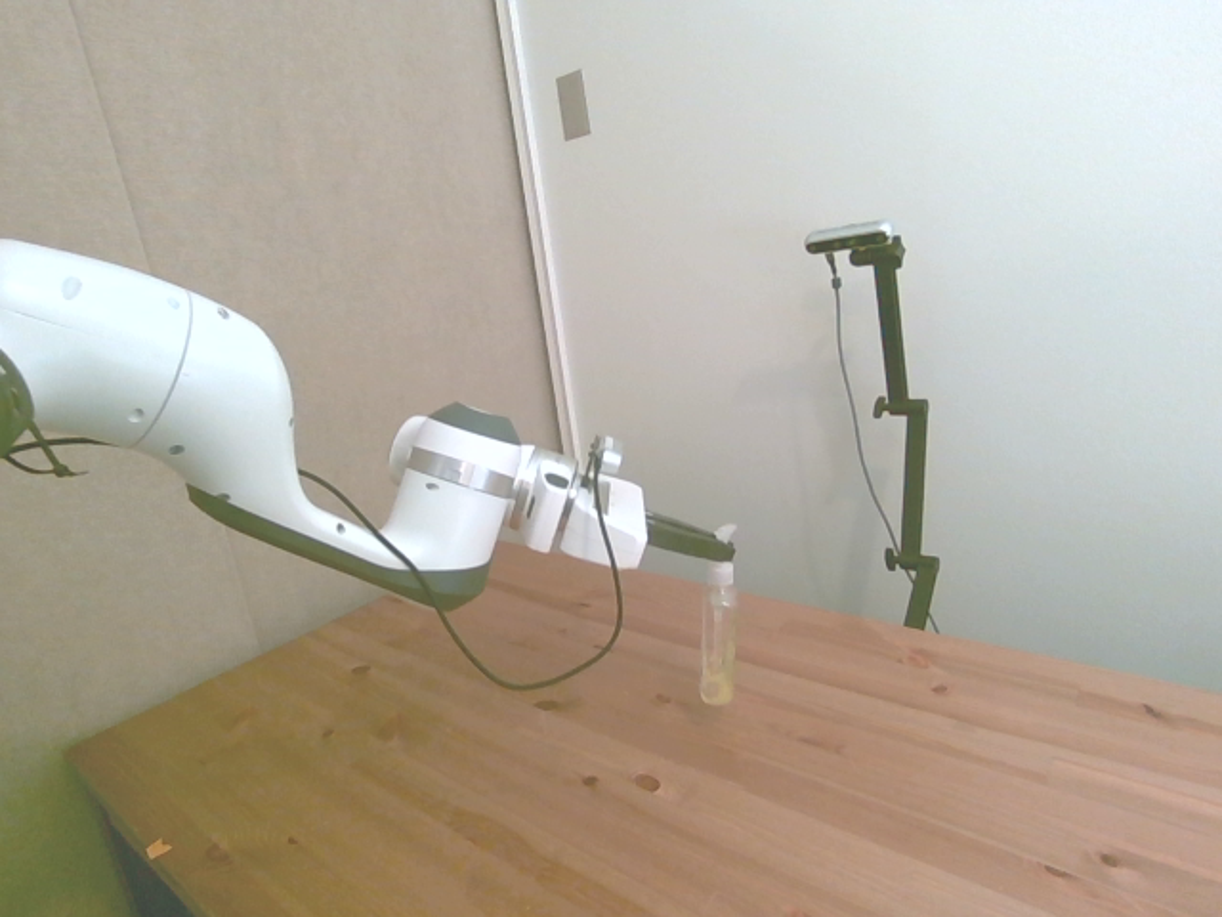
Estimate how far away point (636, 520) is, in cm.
70.8
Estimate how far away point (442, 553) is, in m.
0.622
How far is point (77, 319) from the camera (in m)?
0.414
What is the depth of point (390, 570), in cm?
60.3
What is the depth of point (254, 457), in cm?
50.0
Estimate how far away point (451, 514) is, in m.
0.624
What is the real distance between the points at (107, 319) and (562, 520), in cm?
38.1
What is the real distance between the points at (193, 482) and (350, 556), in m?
0.124
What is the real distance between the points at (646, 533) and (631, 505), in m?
0.034
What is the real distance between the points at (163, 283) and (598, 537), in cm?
38.0
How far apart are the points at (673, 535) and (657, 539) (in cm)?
1.6
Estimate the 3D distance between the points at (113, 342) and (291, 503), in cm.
15.4
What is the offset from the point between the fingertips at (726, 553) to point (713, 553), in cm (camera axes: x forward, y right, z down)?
-1.0, -1.5, -0.1
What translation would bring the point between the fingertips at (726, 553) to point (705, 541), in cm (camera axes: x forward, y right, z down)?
-1.5, -2.3, -1.3
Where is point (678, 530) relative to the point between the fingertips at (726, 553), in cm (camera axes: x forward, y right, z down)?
-1.9, -5.1, -2.5
